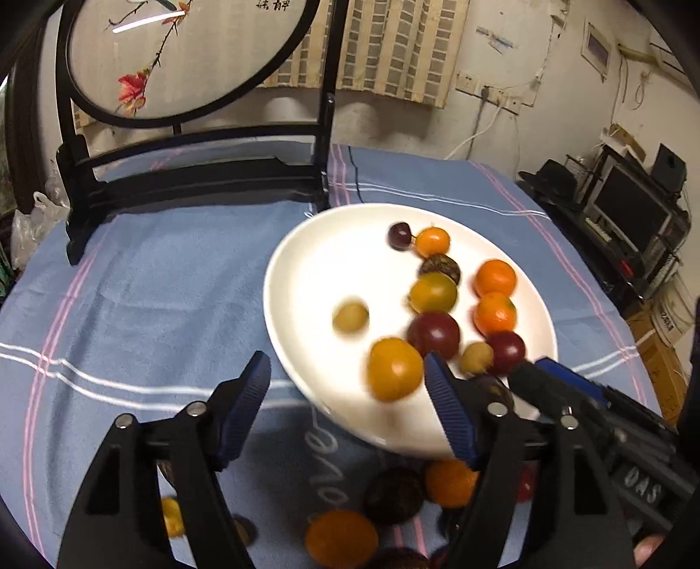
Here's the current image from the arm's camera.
depth of point 525,148 relative to the yellow-orange fruit at pixel 394,369, how much more
=> 30.3 inches.
For this photo, is point 140,275 or point 256,432 closer to the camera?
=> Point 256,432.
is the camera less than 9 inches away from point 290,501
True or false?
=> True.
Distance of point 287,284 from the lens?
=> 8.0 inches.
From this vantage point, how far off is point 292,107?
=> 30.2 inches.
Can you tell if point 183,275 is more than 4 inches away from the camera? True or false?
=> True.
So how far is the yellow-orange fruit at pixel 394,369 from point 525,148?
=> 51.5 inches.
